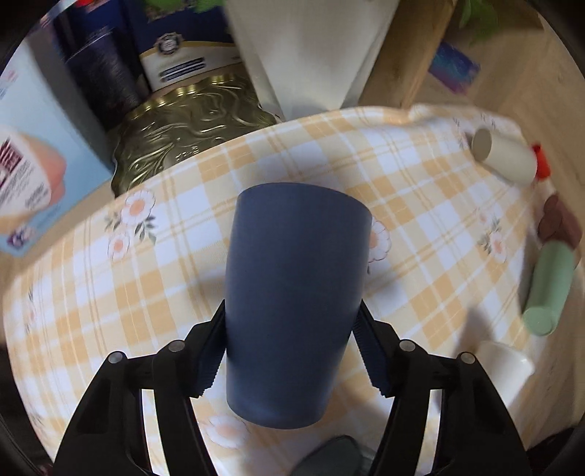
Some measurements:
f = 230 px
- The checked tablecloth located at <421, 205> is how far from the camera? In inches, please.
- 7 inches
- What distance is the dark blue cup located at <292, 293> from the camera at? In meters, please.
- 0.08 meters
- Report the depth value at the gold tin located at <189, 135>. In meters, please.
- 0.23 meters
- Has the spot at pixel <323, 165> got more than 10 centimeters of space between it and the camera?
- Yes
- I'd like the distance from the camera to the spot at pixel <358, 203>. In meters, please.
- 0.09 meters
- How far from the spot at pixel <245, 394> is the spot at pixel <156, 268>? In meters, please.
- 0.12 meters
